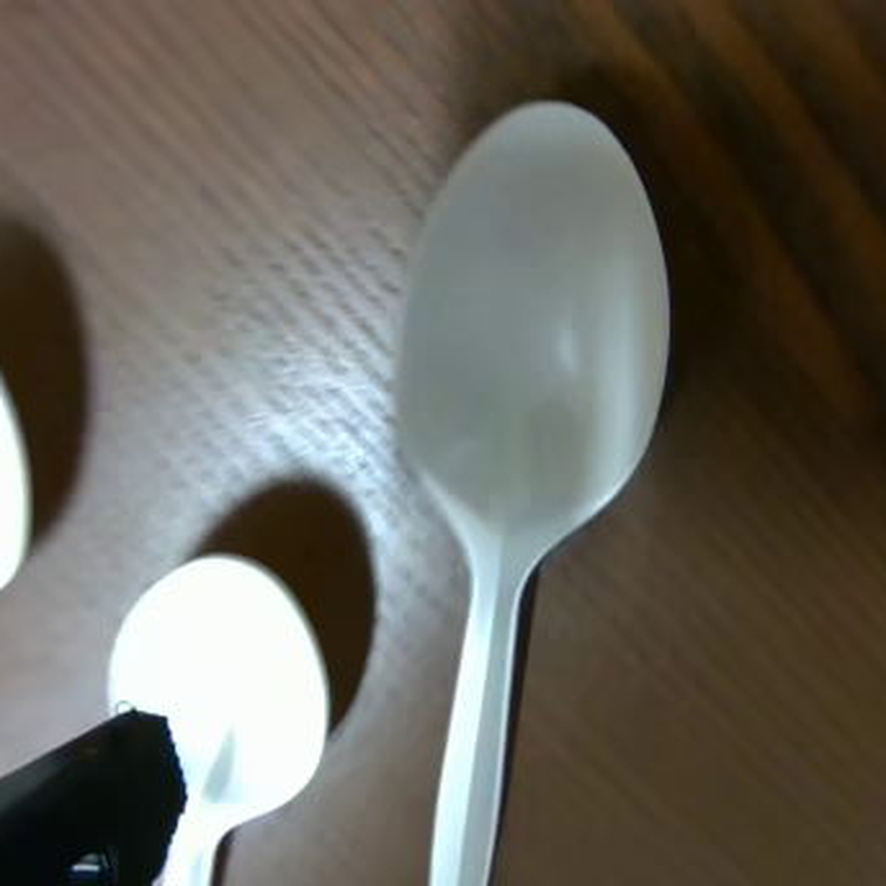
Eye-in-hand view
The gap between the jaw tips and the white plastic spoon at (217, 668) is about 7.7 centimetres.
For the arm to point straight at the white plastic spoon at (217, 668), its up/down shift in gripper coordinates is 2.6 centimetres down.
